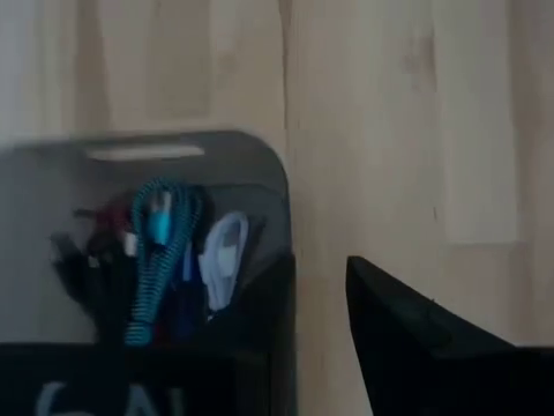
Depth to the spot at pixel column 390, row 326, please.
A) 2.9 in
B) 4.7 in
A
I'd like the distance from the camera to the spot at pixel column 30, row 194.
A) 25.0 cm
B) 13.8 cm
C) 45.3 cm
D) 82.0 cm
A
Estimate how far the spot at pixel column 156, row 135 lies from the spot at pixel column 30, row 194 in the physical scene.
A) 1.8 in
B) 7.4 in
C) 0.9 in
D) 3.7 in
D
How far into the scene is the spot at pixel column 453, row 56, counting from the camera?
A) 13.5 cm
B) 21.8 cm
B
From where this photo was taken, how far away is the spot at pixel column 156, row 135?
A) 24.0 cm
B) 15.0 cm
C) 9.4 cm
A
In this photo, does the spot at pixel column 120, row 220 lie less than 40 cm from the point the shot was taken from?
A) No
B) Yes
B
